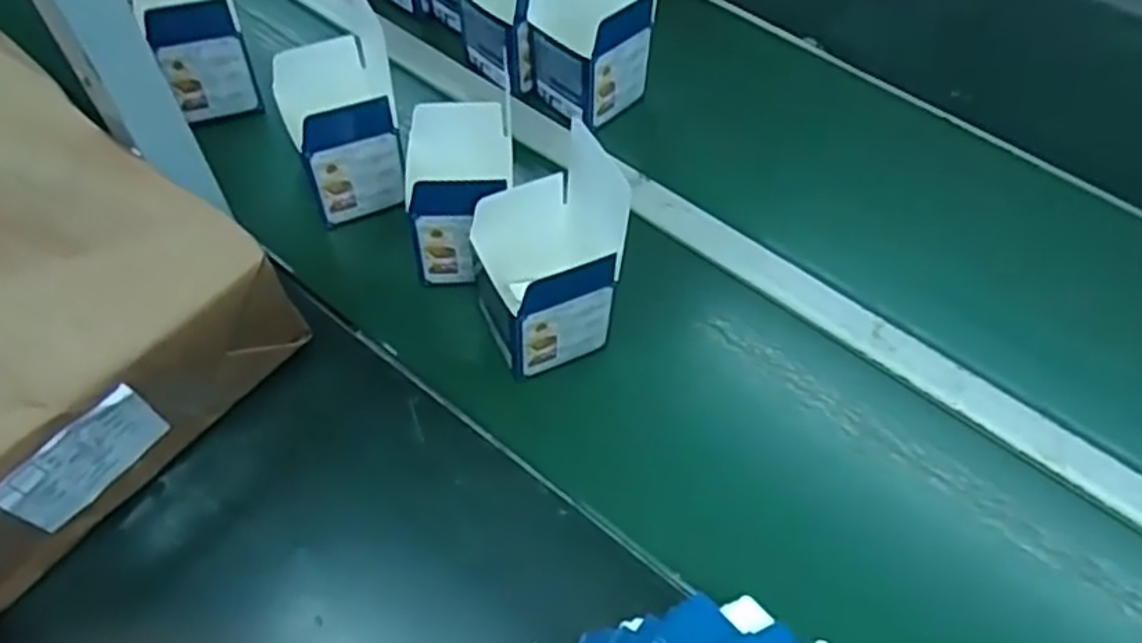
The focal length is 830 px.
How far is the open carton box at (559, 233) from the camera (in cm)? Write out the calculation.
Opposite edges: (574, 119), (525, 377)
True size ~ 19.4 cm
Apparent size = sqrt((574 - 525)**2 + (377 - 119)**2) = 263 px
Depth = focal length * true size / apparent size = 830 * 19.4 / 263 = 61.2 cm
